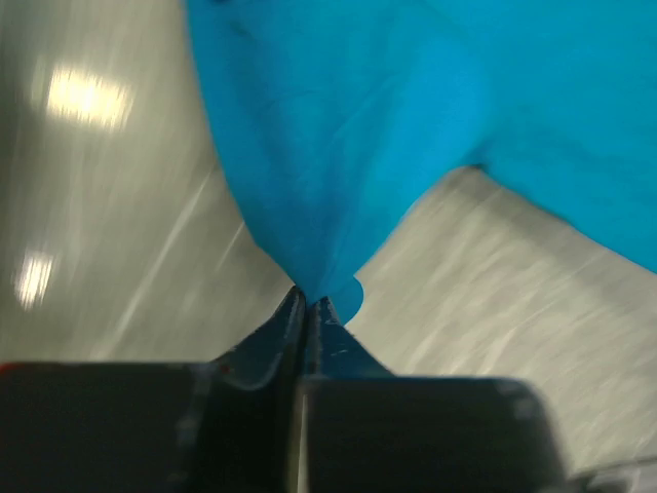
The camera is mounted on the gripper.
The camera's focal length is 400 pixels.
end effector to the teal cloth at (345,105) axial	13.0 centimeters
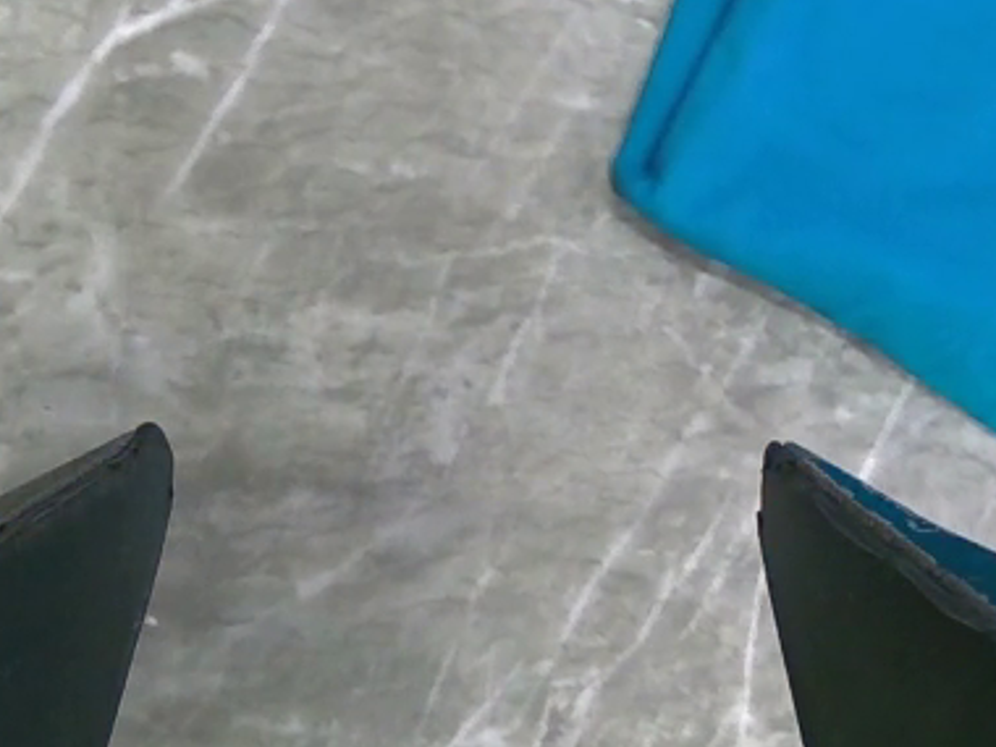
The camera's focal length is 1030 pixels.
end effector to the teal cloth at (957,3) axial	23.9 centimeters
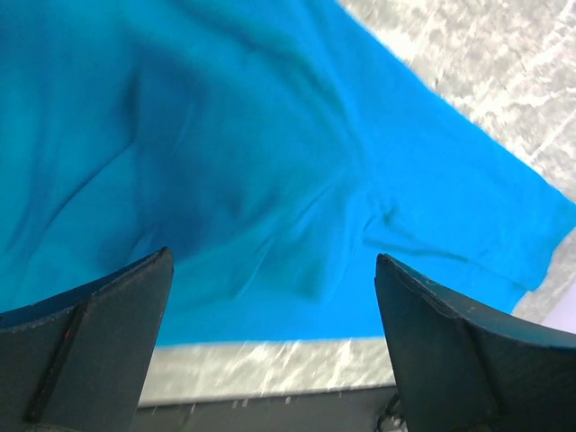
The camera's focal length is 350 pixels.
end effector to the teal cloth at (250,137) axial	8.2 centimeters
